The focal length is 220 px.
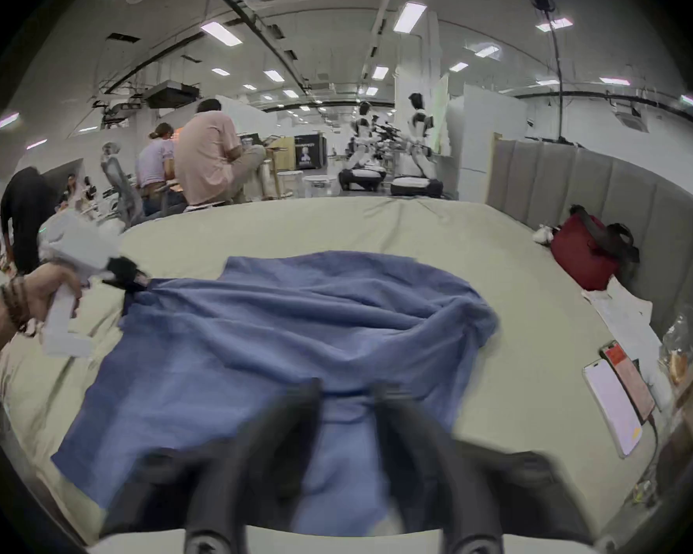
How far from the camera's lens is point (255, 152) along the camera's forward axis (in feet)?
4.37

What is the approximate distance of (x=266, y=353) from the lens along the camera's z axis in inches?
7.22

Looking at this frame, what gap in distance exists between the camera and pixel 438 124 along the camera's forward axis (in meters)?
2.58

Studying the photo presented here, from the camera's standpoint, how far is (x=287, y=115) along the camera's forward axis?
5.83 metres

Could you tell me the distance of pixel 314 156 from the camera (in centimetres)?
639.9

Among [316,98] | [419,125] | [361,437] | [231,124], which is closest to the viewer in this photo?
[361,437]

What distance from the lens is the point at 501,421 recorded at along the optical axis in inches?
5.82

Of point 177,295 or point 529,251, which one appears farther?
point 529,251

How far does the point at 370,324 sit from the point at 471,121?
3146 mm

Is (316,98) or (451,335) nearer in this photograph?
(451,335)

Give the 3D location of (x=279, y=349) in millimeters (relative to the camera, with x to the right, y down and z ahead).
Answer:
(-62, 66, 190)

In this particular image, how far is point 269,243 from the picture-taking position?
480 mm

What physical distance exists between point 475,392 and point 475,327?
2.75 inches

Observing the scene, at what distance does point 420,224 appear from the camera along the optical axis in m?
0.59

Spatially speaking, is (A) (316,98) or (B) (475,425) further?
(A) (316,98)

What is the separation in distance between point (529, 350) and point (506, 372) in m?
0.06

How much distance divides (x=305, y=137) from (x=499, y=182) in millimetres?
6790

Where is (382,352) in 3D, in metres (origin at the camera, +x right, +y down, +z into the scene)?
(0.031, 0.066, 0.186)

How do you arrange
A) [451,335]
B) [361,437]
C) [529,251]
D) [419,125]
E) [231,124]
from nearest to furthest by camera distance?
[361,437] < [451,335] < [529,251] < [231,124] < [419,125]

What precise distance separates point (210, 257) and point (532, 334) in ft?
1.99

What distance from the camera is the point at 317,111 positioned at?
19.253 ft

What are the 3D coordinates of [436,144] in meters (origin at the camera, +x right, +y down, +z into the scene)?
(1.317, -1.971, 2.752)

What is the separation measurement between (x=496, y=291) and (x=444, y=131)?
135.99 inches
